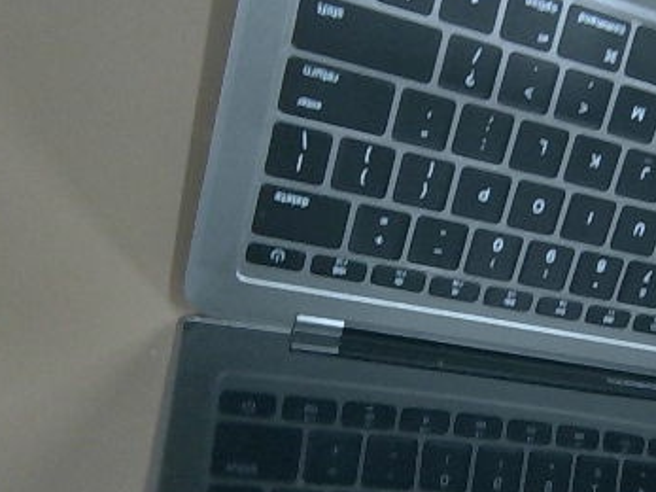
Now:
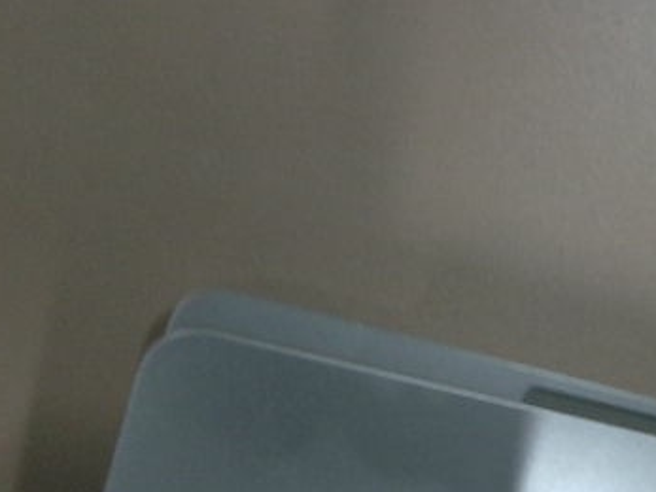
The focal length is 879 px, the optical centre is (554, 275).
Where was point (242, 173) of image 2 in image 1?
out of view
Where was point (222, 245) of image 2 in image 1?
out of view
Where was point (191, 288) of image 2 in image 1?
out of view
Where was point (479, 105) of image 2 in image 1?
out of view
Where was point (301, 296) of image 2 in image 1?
out of view
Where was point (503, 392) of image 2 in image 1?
out of view
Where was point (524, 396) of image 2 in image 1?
out of view
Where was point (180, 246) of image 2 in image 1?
out of view
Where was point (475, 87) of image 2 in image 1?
out of view
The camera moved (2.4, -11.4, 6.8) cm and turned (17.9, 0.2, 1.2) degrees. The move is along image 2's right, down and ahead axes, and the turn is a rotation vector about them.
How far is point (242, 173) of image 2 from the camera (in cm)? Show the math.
In image 1: out of view, so can't triangulate
Estimated depth ≈ 20.9 cm
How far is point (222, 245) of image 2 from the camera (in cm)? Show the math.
In image 1: out of view, so can't triangulate
Estimated depth ≈ 20.7 cm
